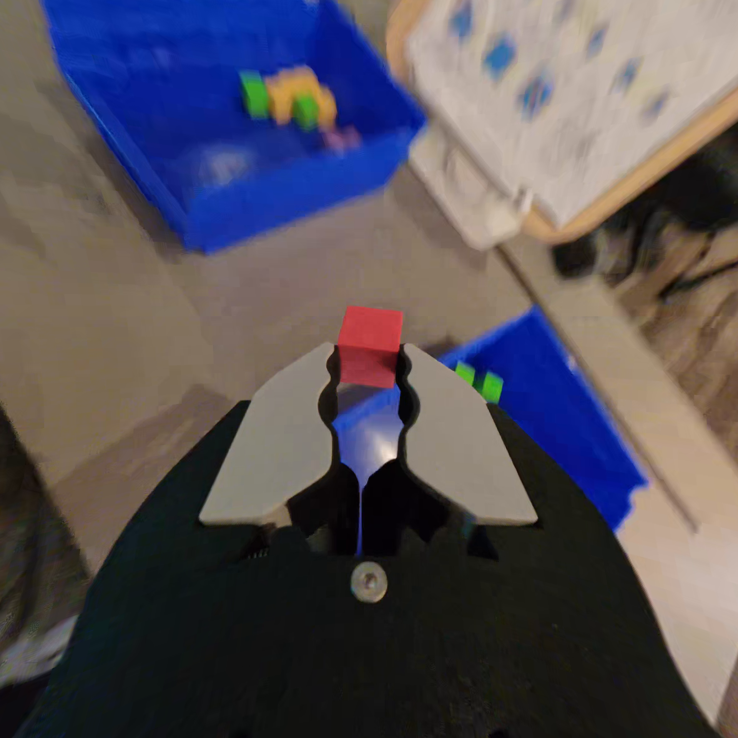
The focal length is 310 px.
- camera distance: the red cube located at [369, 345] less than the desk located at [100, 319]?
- yes
